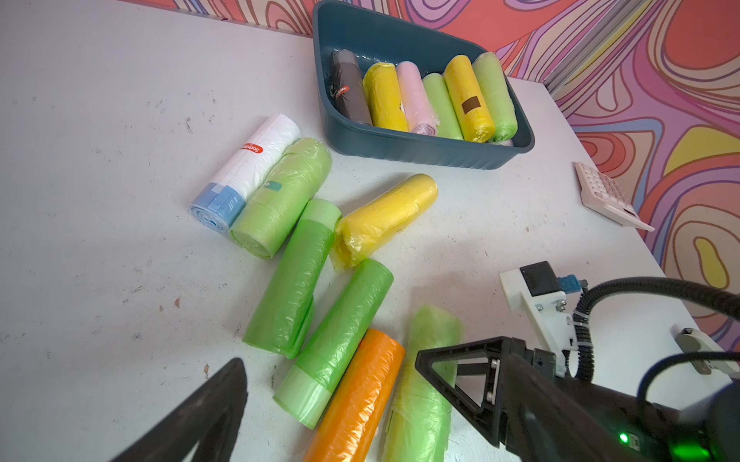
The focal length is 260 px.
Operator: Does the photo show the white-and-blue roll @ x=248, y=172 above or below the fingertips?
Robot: In the photo, the white-and-blue roll @ x=248, y=172 is above the fingertips.
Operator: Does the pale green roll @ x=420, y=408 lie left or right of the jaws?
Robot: Right.
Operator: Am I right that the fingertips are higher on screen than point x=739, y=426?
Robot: Yes.
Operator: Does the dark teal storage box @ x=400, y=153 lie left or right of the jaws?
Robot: Right.
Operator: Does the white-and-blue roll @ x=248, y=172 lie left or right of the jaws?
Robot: Left.
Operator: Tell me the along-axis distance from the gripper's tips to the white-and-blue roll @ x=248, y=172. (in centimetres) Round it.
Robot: Approx. 20 cm.
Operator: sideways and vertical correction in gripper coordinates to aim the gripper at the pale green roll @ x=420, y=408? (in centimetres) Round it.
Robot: Move the gripper 4 cm to the right and 15 cm down.
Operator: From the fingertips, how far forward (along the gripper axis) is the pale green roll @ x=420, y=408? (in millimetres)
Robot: Looks like 73 mm.
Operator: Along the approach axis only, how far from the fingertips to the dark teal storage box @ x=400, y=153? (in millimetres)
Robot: 304 mm from the fingertips.
